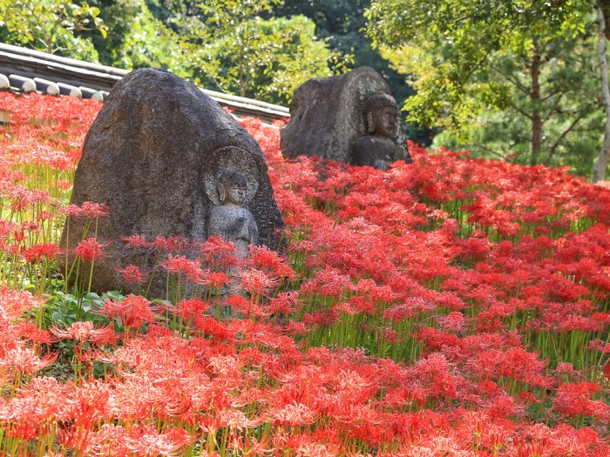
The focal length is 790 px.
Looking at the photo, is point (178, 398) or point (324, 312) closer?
point (178, 398)

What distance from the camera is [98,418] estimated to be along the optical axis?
7.27 ft

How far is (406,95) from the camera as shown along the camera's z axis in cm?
3324

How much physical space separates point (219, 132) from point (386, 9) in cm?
831

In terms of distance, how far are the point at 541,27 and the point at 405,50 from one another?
1174 cm

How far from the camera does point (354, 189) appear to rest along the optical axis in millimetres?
7752

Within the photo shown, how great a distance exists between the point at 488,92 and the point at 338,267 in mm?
12910

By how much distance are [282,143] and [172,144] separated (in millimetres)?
4612

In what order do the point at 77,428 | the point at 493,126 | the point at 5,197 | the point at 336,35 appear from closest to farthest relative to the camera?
the point at 77,428 → the point at 5,197 → the point at 493,126 → the point at 336,35

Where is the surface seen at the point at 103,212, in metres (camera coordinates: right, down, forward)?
(-1.15, -0.09, 4.51)

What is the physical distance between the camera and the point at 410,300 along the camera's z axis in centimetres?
429

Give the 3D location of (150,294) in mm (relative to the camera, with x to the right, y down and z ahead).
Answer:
(-939, 402, 4823)

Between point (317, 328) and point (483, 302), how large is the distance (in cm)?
121

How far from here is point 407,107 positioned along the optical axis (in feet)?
47.7

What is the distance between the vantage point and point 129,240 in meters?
4.54

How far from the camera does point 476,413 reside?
2.98 m

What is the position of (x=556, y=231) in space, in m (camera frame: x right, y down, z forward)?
(2.70, 0.03, 8.38)

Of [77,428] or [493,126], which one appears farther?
[493,126]

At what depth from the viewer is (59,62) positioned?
495 inches

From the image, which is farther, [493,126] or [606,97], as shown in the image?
[493,126]

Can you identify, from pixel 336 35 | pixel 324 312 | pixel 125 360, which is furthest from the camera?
pixel 336 35

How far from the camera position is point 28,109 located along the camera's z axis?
316 inches

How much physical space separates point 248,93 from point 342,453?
23.3m
